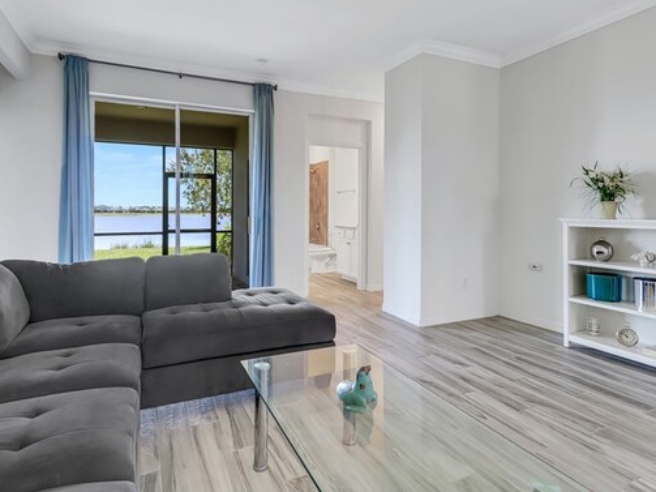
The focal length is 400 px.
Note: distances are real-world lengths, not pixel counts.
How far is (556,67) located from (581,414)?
3.15 m

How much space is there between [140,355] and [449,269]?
3088 millimetres

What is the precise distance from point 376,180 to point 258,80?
2.16 metres

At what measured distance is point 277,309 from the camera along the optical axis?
2575 mm

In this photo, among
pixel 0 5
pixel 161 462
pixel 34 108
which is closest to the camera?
pixel 161 462

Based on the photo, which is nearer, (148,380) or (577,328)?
(148,380)

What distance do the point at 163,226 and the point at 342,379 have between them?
3.54 meters

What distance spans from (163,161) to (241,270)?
1.65 meters

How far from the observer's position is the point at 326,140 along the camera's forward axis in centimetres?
547

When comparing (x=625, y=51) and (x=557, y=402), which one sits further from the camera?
(x=625, y=51)

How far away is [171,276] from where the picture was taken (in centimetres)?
278

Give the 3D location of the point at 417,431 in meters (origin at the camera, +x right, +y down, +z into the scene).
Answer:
(0.33, 0.67, 1.45)

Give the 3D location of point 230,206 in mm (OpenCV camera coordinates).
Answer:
(-1259, -506, 5112)

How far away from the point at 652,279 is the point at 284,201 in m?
3.76

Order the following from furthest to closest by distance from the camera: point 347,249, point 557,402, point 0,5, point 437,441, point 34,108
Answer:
point 347,249
point 34,108
point 0,5
point 557,402
point 437,441

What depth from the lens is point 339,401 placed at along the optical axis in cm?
166

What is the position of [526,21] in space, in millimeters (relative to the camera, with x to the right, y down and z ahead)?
(1744, -1976, 3457)

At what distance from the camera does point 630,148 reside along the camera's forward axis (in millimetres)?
3217

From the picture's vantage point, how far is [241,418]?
2.27 metres

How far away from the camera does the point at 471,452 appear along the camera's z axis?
131 cm

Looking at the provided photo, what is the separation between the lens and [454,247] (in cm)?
417

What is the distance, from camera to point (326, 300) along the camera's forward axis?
17.4ft
